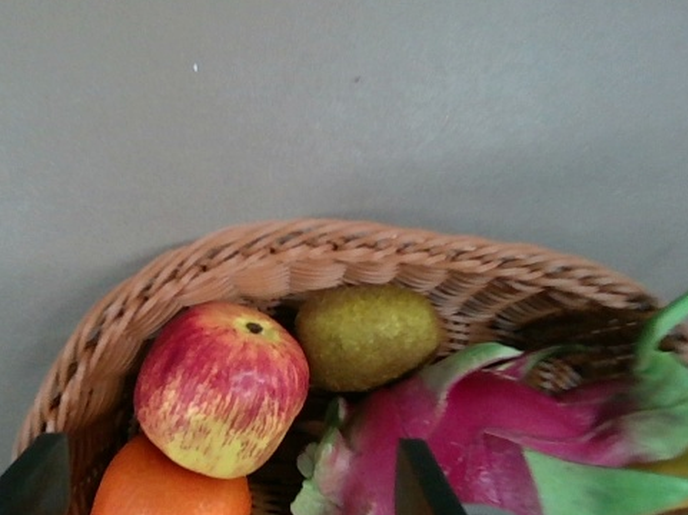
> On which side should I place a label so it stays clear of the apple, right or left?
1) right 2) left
1)
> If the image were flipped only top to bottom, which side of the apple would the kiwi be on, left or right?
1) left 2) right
2)
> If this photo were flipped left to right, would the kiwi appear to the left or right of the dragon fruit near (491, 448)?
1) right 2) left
1)
